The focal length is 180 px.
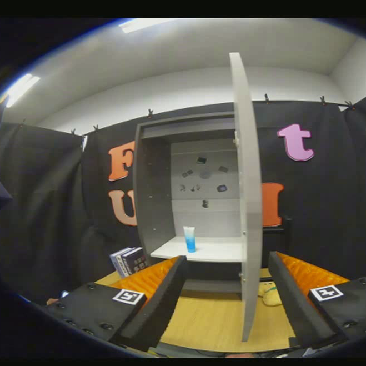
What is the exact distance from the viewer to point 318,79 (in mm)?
1082

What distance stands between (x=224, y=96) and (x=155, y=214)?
1.169 m

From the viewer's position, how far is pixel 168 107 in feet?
4.624

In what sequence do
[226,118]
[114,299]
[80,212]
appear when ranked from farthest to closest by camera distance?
[80,212], [226,118], [114,299]

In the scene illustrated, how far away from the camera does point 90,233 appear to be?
126.3 cm

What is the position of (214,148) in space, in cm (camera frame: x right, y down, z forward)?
(15.0, -19.6, 87.3)

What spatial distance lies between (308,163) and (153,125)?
82.8 centimetres

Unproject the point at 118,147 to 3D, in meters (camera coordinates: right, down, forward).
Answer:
(-0.504, -0.307, 1.301)

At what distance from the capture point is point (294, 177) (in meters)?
0.849

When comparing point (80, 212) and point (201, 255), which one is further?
point (80, 212)

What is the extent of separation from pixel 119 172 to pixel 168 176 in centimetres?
51.9

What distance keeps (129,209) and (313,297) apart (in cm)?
123.5

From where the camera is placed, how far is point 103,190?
1.305m

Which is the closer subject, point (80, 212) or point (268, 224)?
point (268, 224)

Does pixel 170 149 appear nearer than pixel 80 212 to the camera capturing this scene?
Yes

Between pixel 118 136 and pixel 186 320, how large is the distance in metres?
1.394

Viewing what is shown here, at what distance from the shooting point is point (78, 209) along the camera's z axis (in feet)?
4.233

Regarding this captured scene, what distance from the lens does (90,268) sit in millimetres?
1168

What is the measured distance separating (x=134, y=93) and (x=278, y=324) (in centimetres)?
212.6

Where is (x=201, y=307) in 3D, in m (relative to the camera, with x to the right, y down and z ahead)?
(0.037, 0.570, 0.568)

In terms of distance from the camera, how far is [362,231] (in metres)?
0.617

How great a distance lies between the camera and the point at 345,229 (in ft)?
2.249

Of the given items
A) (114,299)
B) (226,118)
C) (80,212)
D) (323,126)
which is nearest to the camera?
(114,299)
